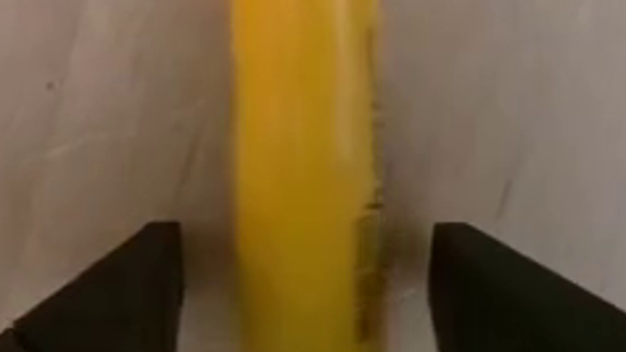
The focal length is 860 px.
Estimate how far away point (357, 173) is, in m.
0.091
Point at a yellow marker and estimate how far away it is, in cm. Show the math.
Position in the image: (305, 107)
Opposite edges: (230, 107), (375, 105)
Size in the image = √((375 − 230)² + (107 − 105)²) = 145 px
Actual size ≈ 1.6 cm
Depth = focal length × actual size ÷ size in the image = 860 × 1.6 ÷ 145 = 9.5 cm
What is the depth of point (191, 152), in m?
0.103
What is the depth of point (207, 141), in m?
0.103
